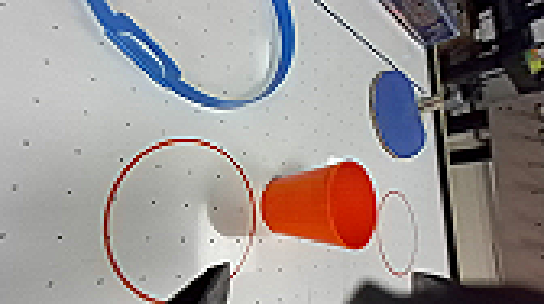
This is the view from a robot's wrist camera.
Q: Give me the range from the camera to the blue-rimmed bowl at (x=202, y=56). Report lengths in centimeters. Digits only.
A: 25.7
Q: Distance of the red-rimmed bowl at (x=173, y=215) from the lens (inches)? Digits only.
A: 8.5
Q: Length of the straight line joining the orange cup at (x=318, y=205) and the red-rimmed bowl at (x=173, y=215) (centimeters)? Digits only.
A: 10.7
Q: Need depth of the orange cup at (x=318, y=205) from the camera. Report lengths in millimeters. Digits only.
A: 215
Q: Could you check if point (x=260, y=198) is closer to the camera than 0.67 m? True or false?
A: true
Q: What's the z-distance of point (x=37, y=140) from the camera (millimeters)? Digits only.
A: 170
